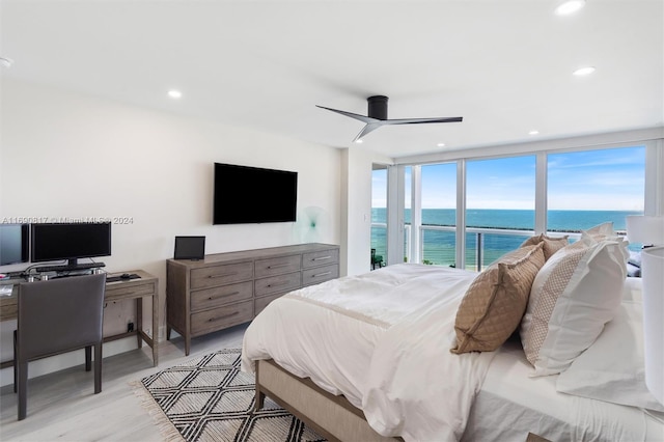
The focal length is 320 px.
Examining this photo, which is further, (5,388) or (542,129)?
(542,129)

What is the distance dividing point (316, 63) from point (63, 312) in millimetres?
2451

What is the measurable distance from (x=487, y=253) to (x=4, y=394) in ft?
19.4

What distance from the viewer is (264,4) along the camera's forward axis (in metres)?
1.55

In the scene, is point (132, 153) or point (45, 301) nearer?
point (45, 301)

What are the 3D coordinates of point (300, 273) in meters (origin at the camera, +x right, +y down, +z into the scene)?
(-0.40, 0.66, 3.97)

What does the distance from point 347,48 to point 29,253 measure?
2.79 metres

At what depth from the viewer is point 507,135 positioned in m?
4.15

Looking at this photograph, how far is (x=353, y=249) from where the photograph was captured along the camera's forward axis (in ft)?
17.3

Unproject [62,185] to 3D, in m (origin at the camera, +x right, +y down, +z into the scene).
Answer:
(-2.31, -0.31, 2.71)

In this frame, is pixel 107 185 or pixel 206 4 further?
pixel 107 185

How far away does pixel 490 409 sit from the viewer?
46.6 inches

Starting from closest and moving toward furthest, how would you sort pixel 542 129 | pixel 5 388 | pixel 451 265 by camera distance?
pixel 5 388
pixel 542 129
pixel 451 265

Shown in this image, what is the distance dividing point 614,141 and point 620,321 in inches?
152

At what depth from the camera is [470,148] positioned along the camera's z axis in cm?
511

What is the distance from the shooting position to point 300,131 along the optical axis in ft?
13.3

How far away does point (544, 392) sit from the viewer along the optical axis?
1.14m

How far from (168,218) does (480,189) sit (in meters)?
4.67

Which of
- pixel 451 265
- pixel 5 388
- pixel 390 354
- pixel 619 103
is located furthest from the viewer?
pixel 451 265

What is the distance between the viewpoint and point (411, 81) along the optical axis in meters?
2.42

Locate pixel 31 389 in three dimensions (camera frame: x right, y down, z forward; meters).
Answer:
(-2.30, 1.29, 2.41)

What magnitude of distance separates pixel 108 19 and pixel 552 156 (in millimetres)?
5214

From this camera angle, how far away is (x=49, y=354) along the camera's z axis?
2.15 meters
